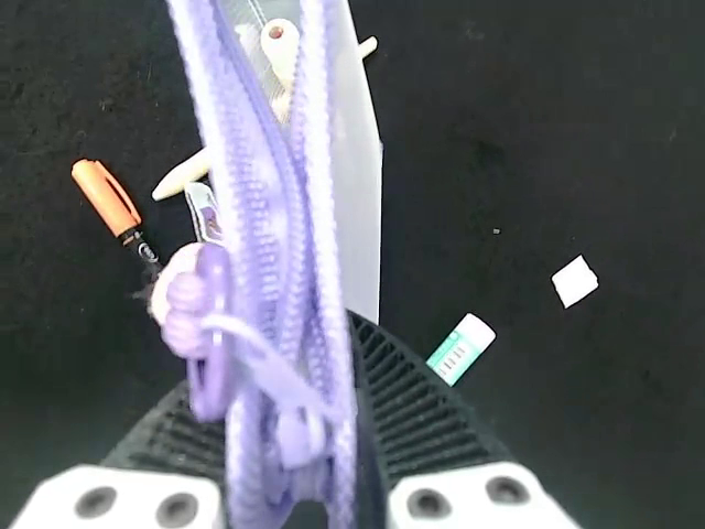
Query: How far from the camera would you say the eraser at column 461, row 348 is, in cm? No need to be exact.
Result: 28 centimeters
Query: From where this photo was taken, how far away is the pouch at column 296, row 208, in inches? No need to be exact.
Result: 4 inches
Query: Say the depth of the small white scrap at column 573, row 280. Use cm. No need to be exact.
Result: 30 centimeters
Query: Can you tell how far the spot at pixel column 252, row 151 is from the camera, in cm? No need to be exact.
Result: 10 centimeters
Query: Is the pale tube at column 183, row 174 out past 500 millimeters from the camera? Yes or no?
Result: No
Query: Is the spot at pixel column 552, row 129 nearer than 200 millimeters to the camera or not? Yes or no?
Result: No
